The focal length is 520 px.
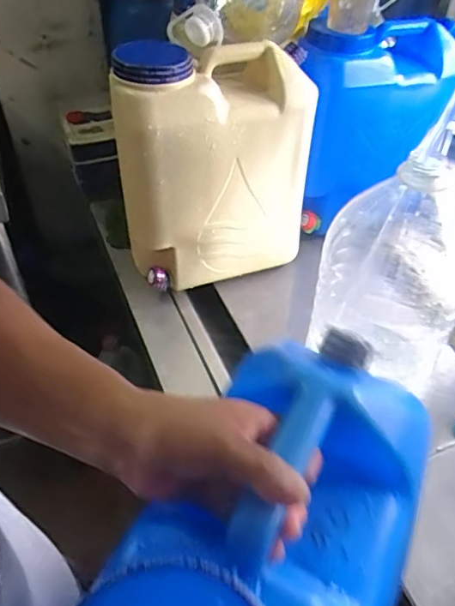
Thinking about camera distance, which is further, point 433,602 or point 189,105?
point 189,105

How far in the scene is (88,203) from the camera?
1187 millimetres

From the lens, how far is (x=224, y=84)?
81.4cm

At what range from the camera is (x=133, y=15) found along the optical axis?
3.353ft

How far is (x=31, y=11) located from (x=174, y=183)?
0.570 meters

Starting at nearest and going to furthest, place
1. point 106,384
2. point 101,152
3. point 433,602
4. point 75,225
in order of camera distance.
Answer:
1. point 106,384
2. point 433,602
3. point 101,152
4. point 75,225

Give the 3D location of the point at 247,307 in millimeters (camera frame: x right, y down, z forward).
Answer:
(38, 7, 957)

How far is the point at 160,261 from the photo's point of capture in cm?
92.6

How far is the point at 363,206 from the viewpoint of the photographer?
0.639 metres

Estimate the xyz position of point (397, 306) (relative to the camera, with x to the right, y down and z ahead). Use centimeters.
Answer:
(20.5, 0.4, 61.0)

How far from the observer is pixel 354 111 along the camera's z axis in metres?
0.881

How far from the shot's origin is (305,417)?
1.096ft

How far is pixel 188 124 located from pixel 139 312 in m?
0.363

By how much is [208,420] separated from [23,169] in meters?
1.134

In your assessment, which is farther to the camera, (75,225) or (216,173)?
(75,225)

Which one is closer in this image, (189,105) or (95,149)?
(189,105)

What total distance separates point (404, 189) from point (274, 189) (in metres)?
0.359

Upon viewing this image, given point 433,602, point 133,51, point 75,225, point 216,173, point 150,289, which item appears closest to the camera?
point 433,602

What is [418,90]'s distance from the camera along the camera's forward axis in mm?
899

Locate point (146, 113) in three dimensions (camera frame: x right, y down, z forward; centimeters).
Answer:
(-11.4, -26.9, 72.5)

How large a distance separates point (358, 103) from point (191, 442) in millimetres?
767

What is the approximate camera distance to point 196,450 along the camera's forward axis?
0.297 m

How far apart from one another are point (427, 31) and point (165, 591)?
3.117 feet
